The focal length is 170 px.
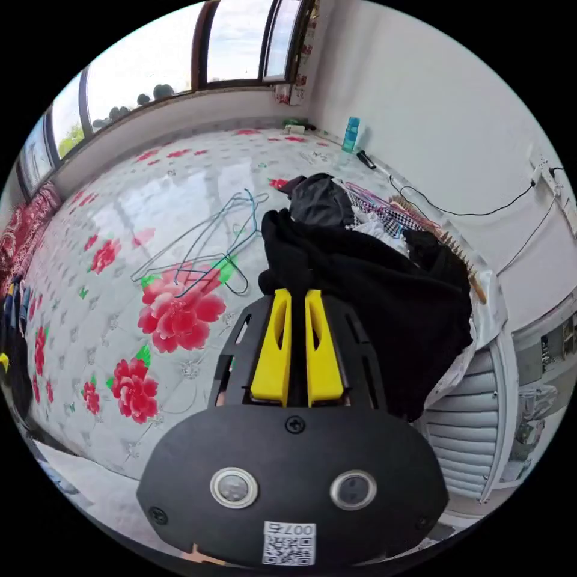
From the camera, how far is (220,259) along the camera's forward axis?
12.74 inches

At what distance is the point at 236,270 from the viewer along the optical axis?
0.315m

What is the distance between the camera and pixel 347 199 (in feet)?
1.124

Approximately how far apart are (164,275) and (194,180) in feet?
1.323

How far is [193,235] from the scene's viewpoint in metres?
0.346

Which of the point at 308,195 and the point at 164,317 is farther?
the point at 308,195

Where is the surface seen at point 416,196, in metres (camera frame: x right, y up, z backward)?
(0.587, 0.439, -0.553)

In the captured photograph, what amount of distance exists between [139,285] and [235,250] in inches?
8.88

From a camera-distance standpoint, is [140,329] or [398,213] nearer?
[140,329]

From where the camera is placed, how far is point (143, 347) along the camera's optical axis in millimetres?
230

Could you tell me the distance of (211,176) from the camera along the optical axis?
474 millimetres

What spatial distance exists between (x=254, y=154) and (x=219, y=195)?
373 mm

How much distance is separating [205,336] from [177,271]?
0.506 ft

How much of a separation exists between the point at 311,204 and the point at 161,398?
47.3cm

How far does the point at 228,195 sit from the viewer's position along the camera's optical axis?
1.391 ft

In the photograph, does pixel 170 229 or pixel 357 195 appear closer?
pixel 170 229

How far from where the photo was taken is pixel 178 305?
27.3 centimetres

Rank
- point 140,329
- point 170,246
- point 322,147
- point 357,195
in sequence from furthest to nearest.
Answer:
point 322,147 → point 357,195 → point 170,246 → point 140,329

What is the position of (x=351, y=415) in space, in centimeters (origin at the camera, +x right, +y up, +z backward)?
(2.2, -4.0, -4.5)

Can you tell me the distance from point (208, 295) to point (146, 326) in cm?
13.7

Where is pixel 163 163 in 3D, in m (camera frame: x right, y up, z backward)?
(-0.598, 0.637, -0.543)

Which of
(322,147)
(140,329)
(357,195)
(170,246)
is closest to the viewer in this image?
(140,329)

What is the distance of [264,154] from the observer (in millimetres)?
593
